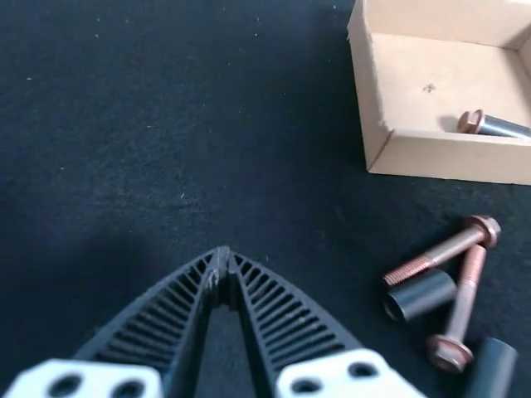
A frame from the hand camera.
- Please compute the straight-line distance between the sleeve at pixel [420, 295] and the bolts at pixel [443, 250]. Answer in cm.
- 3.3 centimetres
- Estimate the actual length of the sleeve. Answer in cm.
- 3.5 centimetres
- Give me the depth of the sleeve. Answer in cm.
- 18.2 centimetres
